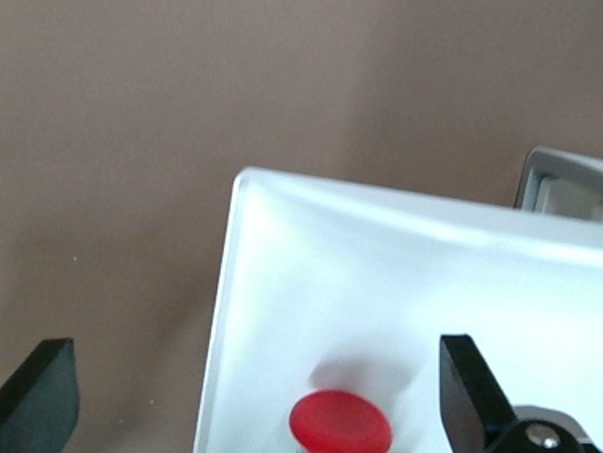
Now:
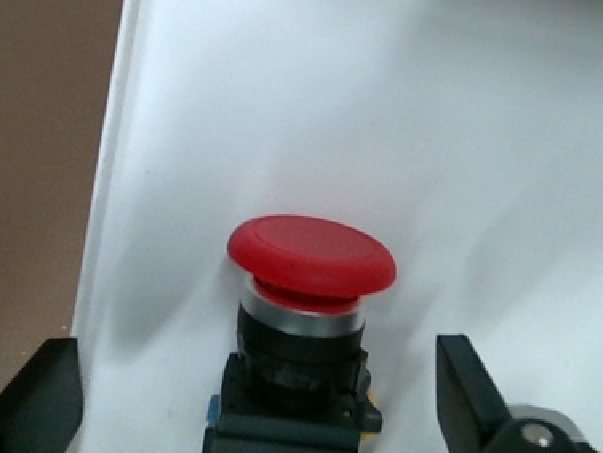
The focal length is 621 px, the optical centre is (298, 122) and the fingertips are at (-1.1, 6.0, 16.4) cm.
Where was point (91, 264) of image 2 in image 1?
[205, 431]
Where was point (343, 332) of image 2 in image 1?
out of view
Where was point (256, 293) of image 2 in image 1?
out of view
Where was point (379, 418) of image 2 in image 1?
out of view
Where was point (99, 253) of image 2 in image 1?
[211, 424]
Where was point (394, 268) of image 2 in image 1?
[391, 434]
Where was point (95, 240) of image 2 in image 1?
[204, 408]
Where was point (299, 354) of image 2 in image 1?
out of view
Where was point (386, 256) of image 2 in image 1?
[385, 428]
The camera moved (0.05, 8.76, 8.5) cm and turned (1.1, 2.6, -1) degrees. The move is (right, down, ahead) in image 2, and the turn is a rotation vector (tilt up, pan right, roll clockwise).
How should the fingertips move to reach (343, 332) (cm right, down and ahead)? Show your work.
Match in image 1: out of view, so can't triangulate
Depth by eye ≈ 14.7 cm
Right of the camera = (x - centre x) × depth / focal length = (343 - 298) × 14.7 / 621 = 1.1 cm
Down from the camera = (y - centre y) × depth / focal length = (332 - 122) × 14.7 / 621 = 5.0 cm
Offset = (right, down, depth) - fingertips = (1.1, 5.0, 14.7) - (-1.1, 6.0, 16.4) = (2.2, -1.0, -1.7) cm
Between the fingers? maybe
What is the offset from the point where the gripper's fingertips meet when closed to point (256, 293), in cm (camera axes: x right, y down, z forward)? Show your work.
Match in image 1: out of view, so can't triangulate
Depth by eye ≈ 14.6 cm
Right of the camera = (x - centre x) × depth / focal length = (256 - 298) × 14.6 / 621 = -1.0 cm
Down from the camera = (y - centre y) × depth / focal length = (293 - 122) × 14.6 / 621 = 4.0 cm
Offset = (right, down, depth) - fingertips = (-1.0, 4.0, 14.6) - (-1.1, 6.0, 16.4) = (0.1, -2.0, -1.8) cm
Between the fingers? no
